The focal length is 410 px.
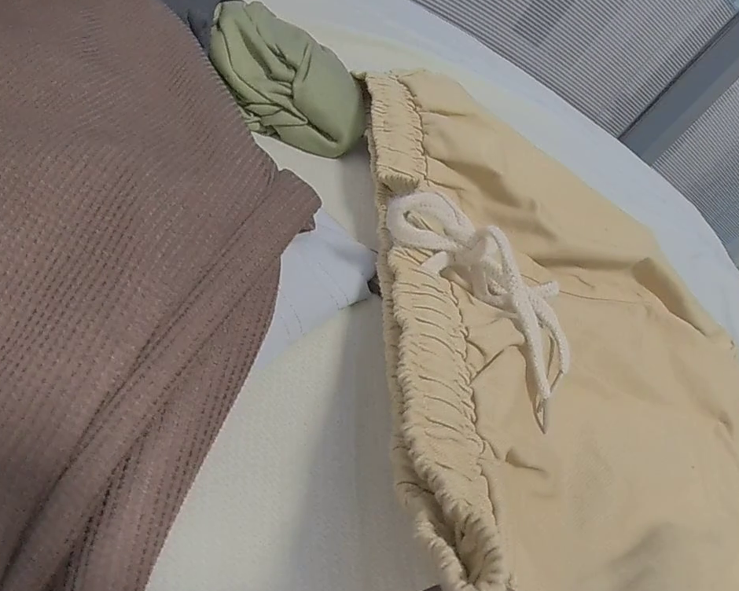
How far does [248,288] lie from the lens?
129 millimetres

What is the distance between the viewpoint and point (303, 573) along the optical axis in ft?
0.33

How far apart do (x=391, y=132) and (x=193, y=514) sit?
0.636ft

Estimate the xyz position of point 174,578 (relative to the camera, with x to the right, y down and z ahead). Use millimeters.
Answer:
(-55, 70, 88)

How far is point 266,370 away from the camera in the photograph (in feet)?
0.47

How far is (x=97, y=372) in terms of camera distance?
9.1 cm

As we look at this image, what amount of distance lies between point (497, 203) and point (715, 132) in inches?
61.45

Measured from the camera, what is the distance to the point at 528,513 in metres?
0.12

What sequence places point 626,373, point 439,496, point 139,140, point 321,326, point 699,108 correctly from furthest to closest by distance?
point 699,108 → point 626,373 → point 321,326 → point 139,140 → point 439,496

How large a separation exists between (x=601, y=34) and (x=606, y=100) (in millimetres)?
239

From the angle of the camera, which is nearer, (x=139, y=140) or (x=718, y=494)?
(x=139, y=140)

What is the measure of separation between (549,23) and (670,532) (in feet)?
4.55

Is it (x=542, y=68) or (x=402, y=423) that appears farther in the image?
(x=542, y=68)

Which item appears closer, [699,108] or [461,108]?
[461,108]

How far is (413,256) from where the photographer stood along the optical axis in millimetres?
164

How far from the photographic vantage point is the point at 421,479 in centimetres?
9.7

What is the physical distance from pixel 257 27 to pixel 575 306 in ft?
0.83

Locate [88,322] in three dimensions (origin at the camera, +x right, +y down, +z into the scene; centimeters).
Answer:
(-7.1, 0.4, 9.6)

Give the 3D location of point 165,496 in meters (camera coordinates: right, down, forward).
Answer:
(-0.053, 0.047, 0.091)

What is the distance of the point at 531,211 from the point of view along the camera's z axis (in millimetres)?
220

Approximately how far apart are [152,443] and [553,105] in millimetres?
962

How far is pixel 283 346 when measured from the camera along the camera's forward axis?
0.15 meters

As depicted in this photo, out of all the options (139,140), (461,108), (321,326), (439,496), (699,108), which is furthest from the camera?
(699,108)
